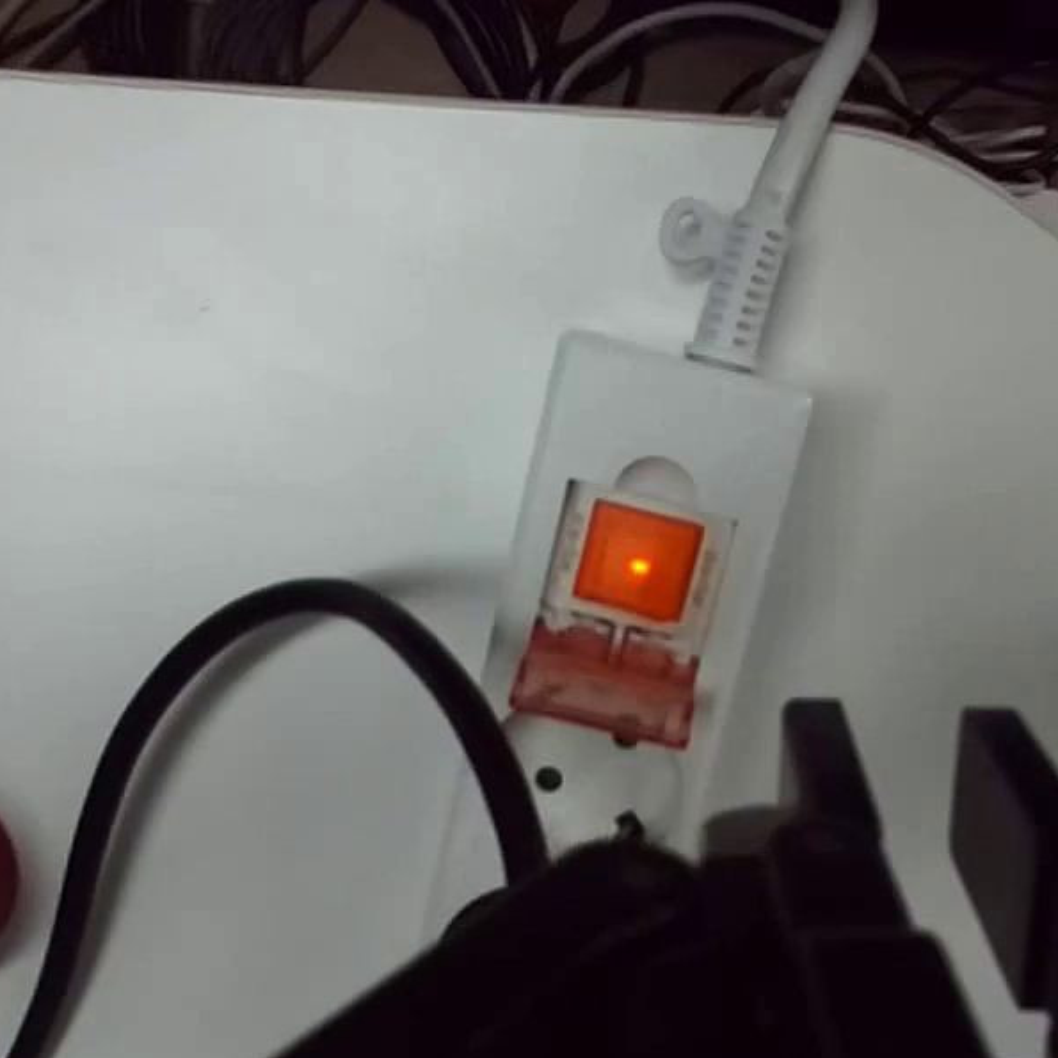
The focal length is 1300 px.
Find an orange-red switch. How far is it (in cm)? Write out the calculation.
Pixel: (637, 562)
Edges: (583, 549), (693, 576)
Size in the image = sqrt((693 - 583)**2 + (576 - 549)**2) = 113 px
Real size ~ 2.3 cm
Depth = focal length * real size / size in the image = 1300 * 2.3 / 113 = 26.5 cm
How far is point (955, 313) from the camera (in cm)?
27.4
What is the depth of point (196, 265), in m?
0.272
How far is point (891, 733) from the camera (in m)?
0.295
